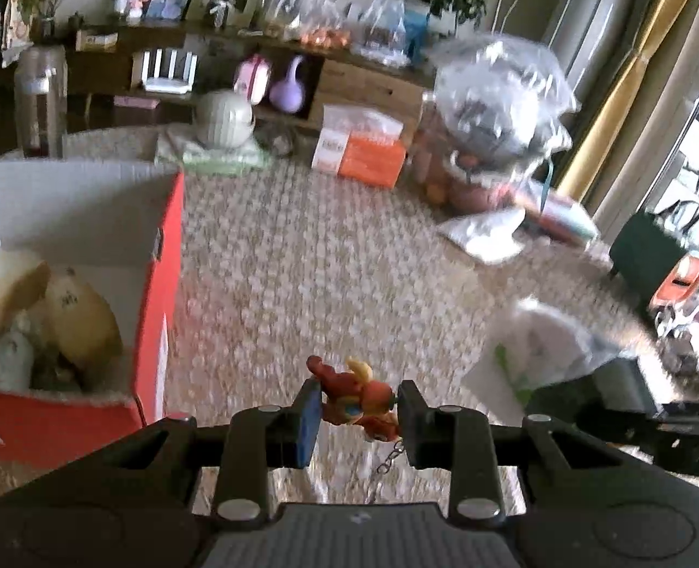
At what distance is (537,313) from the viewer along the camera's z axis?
179mm

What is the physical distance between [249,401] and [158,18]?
1988mm

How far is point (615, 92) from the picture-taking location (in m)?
1.312

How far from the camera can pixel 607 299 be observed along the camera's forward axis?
0.584 meters

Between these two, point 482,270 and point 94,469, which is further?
point 482,270

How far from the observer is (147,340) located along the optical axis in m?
0.189

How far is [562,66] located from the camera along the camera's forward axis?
1.420 metres

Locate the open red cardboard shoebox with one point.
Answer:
[167, 278]

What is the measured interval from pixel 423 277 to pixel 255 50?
5.394ft

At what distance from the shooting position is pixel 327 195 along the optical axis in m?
0.550

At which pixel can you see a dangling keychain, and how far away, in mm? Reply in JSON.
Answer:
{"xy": [358, 400], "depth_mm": 145}

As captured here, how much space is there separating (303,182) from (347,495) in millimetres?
425

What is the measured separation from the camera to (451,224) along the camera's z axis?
1.878 feet

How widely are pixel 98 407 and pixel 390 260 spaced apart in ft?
1.223

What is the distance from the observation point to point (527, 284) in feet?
1.747

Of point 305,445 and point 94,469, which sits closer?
point 94,469

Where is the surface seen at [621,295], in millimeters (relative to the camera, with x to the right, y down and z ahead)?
(487, 19, 617)

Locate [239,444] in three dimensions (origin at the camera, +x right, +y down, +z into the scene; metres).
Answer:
(-0.024, 0.034, 0.081)

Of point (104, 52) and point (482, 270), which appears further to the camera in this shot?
point (104, 52)
